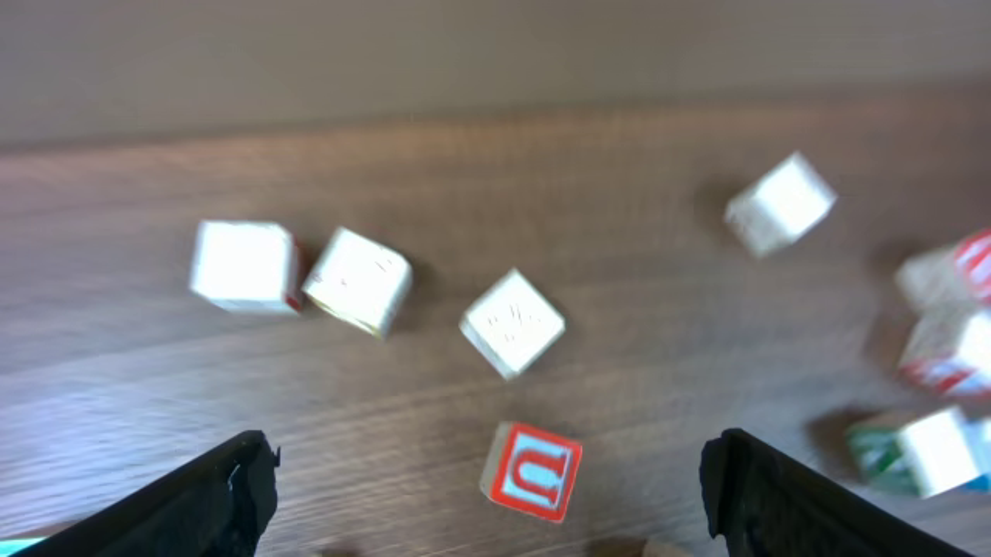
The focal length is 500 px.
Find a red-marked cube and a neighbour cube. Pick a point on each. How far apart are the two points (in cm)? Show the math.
Red-marked cube: at (531, 466), depth ≈ 19.0 cm
Neighbour cube: at (245, 257), depth ≈ 19.8 cm
Difference across the image ≈ 13.8 cm
Depth difference = 19.8 - 19.0 = 0.8 cm
Straight-line distance = √(difference across the image² + depth difference²) = √(13.8² + 0.8²) = 13.8 cm
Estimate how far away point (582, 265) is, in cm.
25.1
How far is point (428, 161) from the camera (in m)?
0.255
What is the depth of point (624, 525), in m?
0.219
